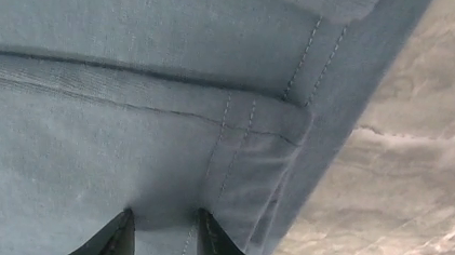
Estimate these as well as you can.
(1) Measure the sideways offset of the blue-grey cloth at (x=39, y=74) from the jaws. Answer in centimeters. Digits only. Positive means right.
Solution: -3.3
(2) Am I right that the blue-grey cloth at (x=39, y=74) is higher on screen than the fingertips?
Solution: yes
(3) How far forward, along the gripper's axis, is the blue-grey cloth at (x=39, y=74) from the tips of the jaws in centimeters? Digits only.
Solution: 1.2
